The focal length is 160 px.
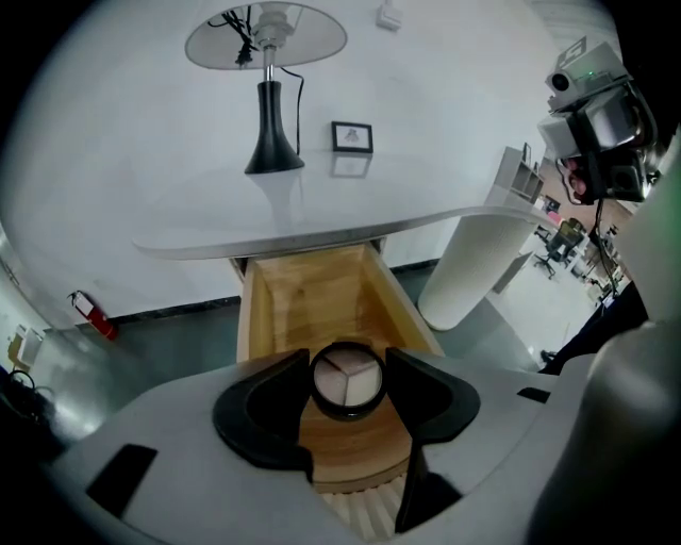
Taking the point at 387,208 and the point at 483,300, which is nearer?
the point at 387,208

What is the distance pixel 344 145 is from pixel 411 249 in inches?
28.70

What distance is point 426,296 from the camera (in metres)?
0.795

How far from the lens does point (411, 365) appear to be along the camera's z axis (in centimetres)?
6.8

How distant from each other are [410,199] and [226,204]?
0.532 feet

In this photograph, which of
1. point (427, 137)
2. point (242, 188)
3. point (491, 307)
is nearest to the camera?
point (242, 188)

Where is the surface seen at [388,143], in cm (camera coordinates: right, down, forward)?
(18.7, -52.7, 54.5)

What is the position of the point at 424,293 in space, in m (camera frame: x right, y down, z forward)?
(0.443, 0.119, 0.827)

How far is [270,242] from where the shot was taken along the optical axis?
0.078 m

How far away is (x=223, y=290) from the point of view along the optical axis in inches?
30.86

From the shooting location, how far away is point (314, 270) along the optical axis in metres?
0.307

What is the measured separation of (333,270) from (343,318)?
0.096 m

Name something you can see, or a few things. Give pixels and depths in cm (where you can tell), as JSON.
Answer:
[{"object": "thick white table pedestal", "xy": [472, 271], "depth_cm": 51.6}, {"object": "white shade", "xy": [309, 37]}, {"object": "open wooden drawer", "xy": [319, 298], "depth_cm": 32.1}, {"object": "round black makeup compact", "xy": [347, 381], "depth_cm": 8.4}, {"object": "red fire extinguisher", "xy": [89, 314]}]

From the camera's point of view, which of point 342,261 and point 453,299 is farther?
point 453,299

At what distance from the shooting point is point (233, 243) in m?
0.074

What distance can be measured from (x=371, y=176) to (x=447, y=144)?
31.23 inches

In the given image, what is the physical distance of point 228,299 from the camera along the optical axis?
83.1cm

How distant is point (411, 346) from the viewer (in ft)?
0.664
